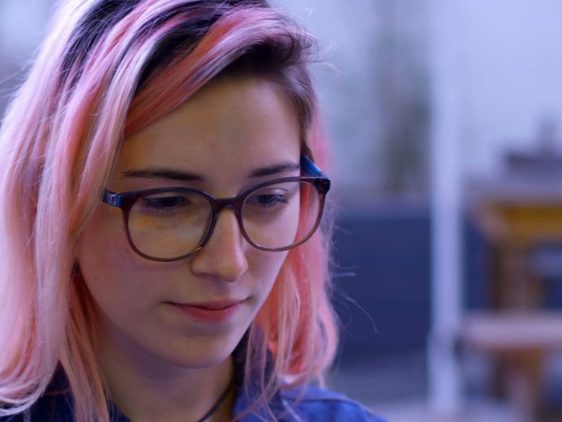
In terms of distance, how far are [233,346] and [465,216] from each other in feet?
14.4

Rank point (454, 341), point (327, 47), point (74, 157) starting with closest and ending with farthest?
point (74, 157) → point (327, 47) → point (454, 341)

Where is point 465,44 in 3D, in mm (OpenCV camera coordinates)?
(1033, -932, 5301)

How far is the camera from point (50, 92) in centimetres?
101

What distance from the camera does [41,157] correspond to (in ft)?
3.32

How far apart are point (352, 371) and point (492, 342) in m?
1.65

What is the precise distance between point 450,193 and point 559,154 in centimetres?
87

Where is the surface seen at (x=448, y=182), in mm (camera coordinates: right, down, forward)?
(699, -121, 3945)

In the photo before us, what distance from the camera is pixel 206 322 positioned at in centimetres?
99

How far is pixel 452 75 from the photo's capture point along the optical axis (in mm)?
3724

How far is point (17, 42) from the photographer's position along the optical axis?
4931 mm

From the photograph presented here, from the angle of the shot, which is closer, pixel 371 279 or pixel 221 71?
pixel 221 71

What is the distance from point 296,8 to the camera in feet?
3.92

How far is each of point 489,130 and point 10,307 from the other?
4.58m

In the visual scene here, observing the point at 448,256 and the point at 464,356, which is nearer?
the point at 448,256

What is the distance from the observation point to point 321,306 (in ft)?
4.20

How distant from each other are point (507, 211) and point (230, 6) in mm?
3071

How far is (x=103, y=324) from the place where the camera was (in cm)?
109

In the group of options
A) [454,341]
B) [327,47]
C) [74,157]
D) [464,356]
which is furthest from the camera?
[464,356]

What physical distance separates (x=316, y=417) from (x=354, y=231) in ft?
12.6

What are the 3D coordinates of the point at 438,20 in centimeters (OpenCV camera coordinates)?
(64, -77, 384)

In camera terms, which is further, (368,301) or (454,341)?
(368,301)

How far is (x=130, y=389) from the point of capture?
109 cm
